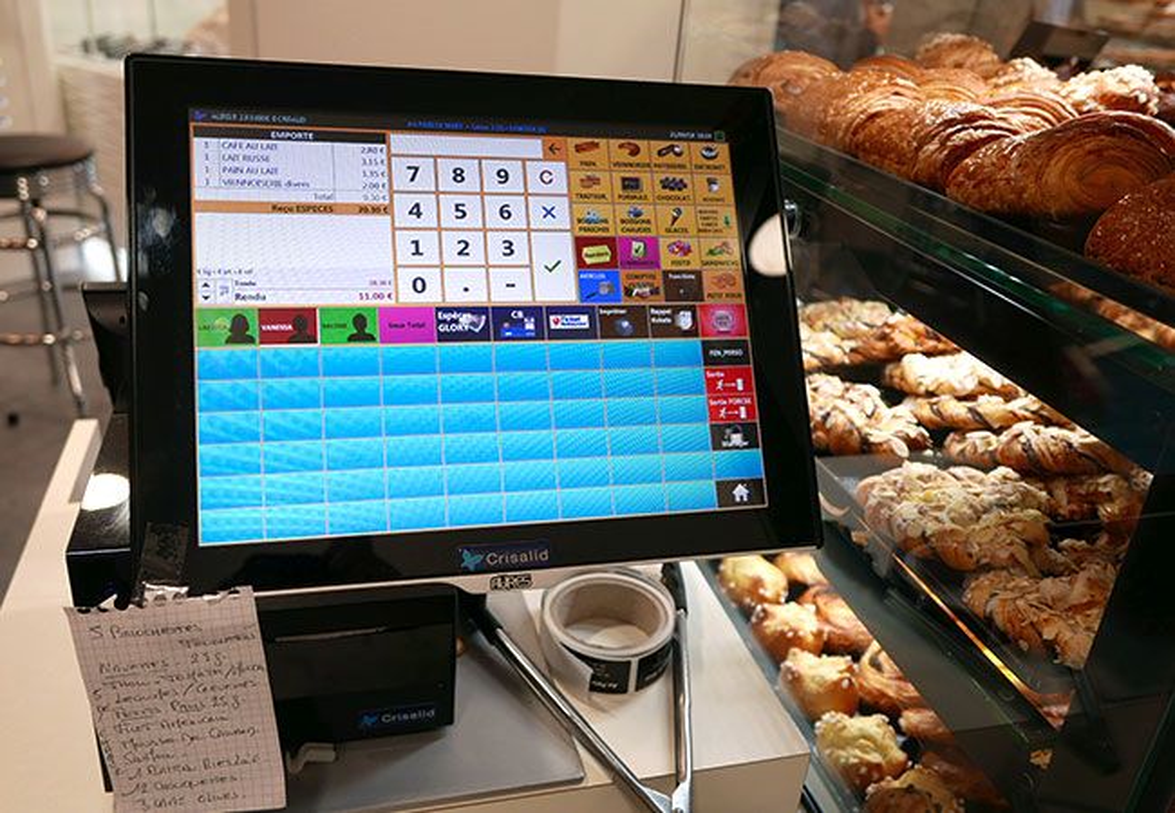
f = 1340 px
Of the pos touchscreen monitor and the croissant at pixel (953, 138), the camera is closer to the pos touchscreen monitor.
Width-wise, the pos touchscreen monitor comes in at 37.3 cm.
